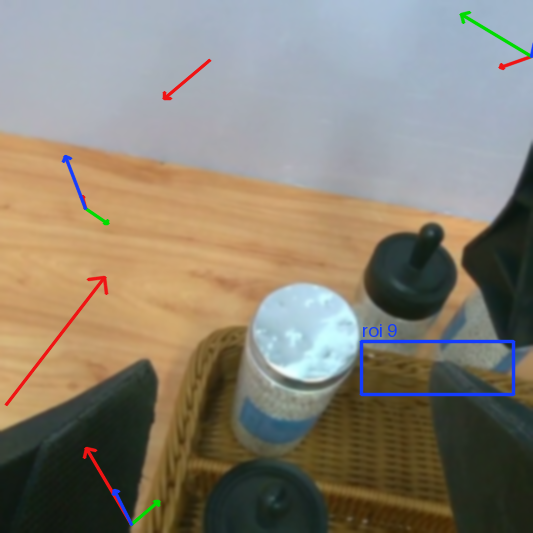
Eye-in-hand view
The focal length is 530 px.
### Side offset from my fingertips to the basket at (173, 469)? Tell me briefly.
Should be 75 millimeters to the left.

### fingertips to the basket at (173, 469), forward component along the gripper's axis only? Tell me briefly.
45 millimeters along the approach axis.

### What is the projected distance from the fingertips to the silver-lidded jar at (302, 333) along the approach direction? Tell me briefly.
79 millimeters forward.

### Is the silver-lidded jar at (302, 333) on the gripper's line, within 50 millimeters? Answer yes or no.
no

